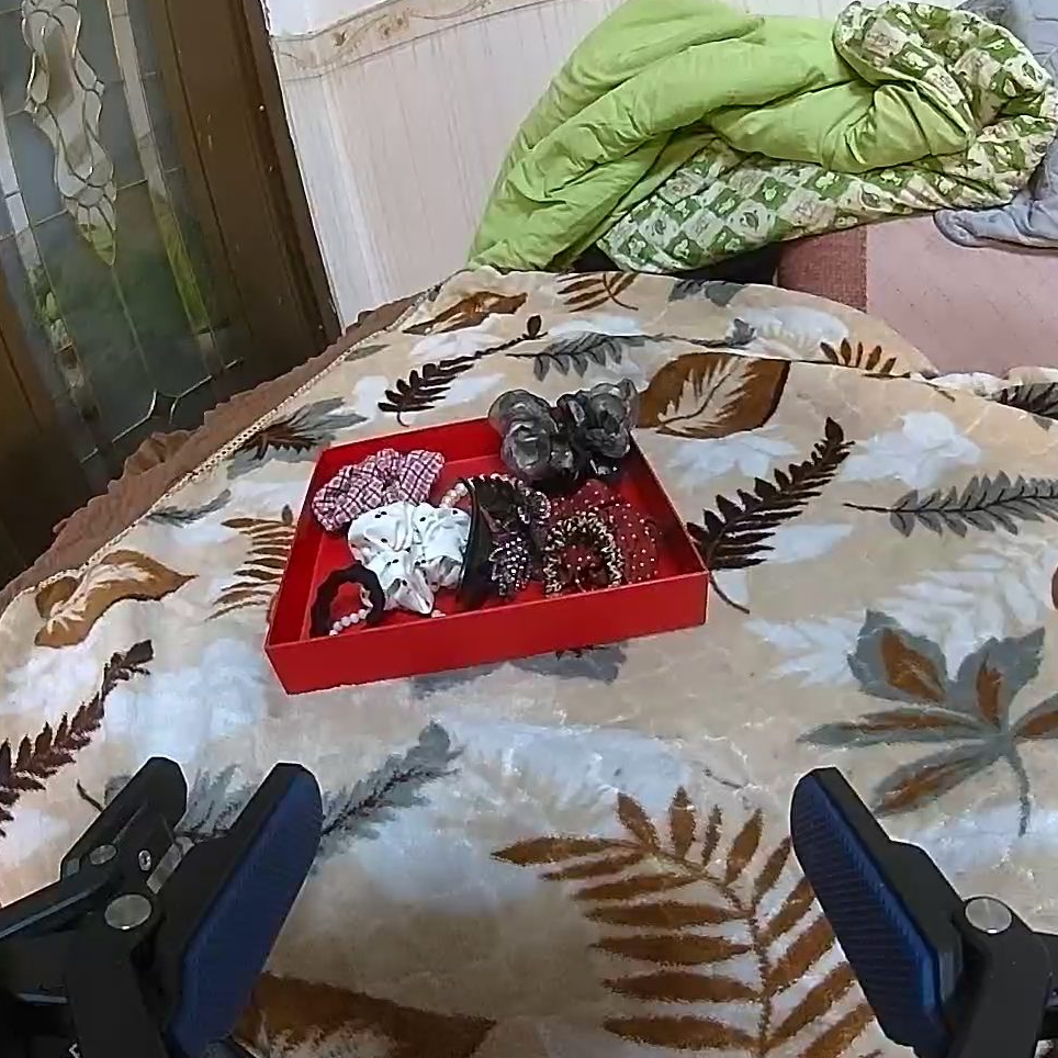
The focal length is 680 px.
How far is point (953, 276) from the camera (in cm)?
52.9
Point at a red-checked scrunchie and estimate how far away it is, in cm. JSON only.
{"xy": [375, 477], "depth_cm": 47.1}
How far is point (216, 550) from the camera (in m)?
0.478
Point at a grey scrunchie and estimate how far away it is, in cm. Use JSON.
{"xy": [562, 434], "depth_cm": 44.5}
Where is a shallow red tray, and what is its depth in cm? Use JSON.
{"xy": [491, 637], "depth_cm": 34.3}
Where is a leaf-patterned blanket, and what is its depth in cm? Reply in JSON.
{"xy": [953, 642], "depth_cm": 31.9}
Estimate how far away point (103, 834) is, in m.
0.123
